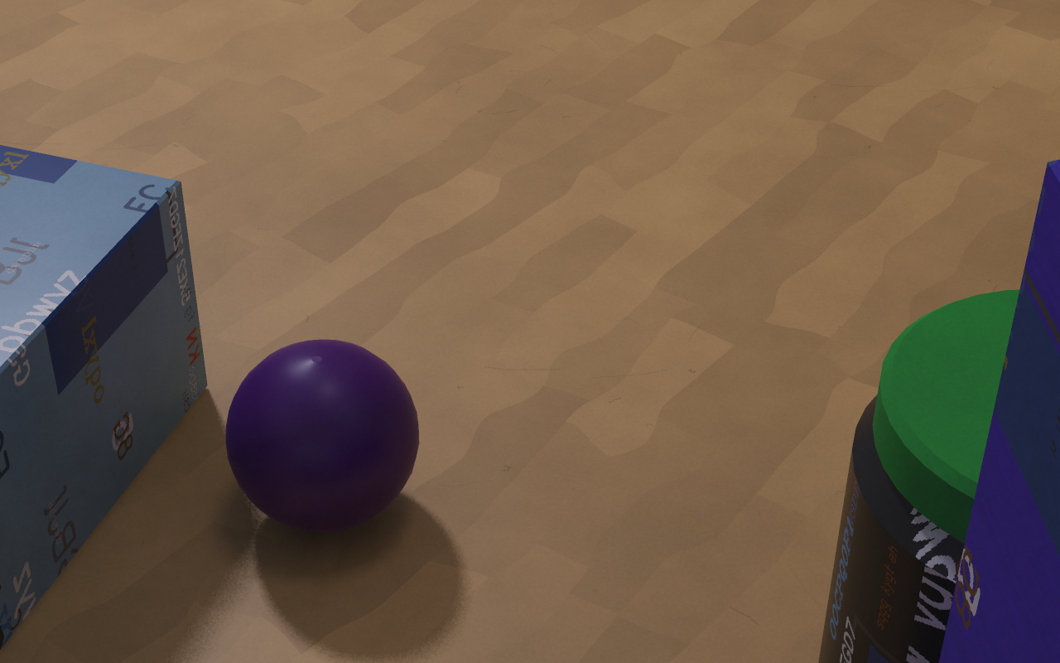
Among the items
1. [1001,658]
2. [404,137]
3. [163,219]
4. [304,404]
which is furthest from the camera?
[404,137]

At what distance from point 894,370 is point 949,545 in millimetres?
37

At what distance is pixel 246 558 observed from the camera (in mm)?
445

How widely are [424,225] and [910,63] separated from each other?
0.209m

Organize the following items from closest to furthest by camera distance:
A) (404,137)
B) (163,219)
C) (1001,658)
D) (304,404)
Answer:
(1001,658) → (304,404) → (163,219) → (404,137)

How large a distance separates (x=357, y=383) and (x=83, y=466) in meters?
0.073

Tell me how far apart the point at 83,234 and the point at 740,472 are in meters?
0.182

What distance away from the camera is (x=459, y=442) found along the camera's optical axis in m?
0.482

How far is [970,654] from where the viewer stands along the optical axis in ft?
0.771

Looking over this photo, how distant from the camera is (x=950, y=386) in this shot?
34.2cm

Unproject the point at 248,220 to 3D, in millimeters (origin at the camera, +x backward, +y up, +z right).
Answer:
(-569, 36, -91)

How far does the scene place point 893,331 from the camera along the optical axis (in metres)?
0.524

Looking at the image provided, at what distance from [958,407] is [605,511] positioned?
0.142 meters

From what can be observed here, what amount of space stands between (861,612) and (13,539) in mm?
198

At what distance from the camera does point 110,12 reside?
685mm

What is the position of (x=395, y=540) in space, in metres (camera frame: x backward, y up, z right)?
(-0.451, -0.054, -0.034)

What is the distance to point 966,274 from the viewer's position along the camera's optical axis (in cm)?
54.8

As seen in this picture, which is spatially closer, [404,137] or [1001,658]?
[1001,658]

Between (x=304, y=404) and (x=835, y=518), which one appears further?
(x=835, y=518)

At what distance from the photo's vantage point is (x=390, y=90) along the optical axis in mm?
637

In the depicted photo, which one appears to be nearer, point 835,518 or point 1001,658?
point 1001,658

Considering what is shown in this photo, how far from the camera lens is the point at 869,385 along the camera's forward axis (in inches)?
19.82

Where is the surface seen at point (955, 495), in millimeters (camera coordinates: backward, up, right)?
(-322, -30, 78)
